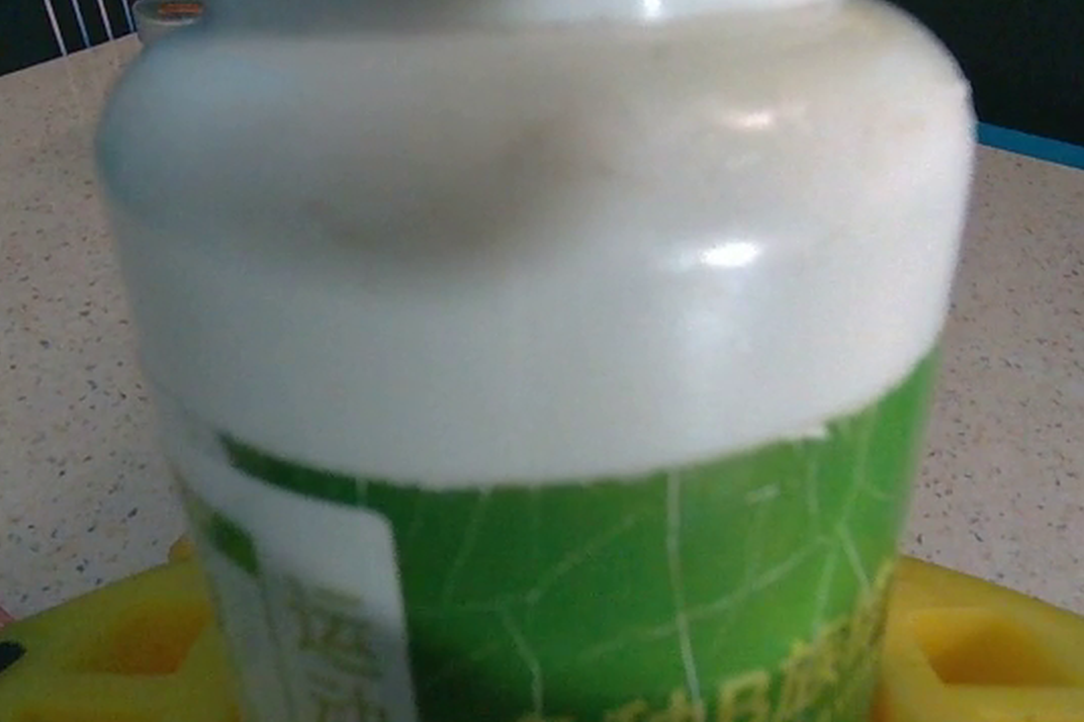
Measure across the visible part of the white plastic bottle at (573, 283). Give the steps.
Actual size ~ 5.6 cm
Edges: (126, 283), (951, 283)
Size in the image = 951 - 126 = 825 px
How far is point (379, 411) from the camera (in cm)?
4.5
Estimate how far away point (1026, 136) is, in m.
0.548
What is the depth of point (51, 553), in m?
0.233
